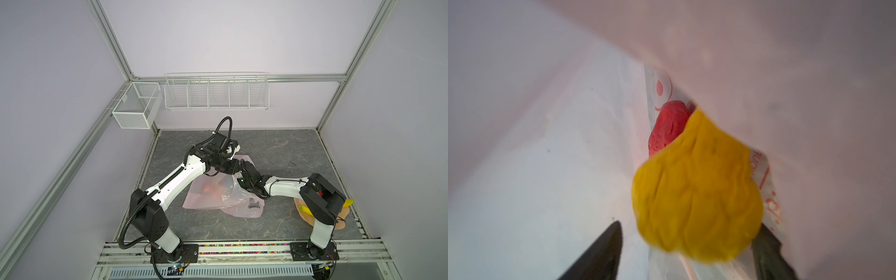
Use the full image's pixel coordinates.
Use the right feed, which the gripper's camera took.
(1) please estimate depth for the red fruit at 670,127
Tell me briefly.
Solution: Around 16.1 cm.
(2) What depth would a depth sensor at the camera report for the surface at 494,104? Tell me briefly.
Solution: Depth: 39.6 cm.
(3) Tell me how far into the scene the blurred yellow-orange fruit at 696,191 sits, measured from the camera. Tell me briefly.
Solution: I'd estimate 7.9 cm.
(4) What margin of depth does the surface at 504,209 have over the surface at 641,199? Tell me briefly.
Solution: 31.6 cm, approximately.
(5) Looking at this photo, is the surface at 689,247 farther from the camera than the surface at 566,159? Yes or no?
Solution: No.
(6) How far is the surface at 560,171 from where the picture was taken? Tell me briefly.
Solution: The camera is 36.4 cm from the surface at 560,171.
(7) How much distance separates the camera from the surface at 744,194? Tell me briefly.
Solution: I'd say 7.8 cm.
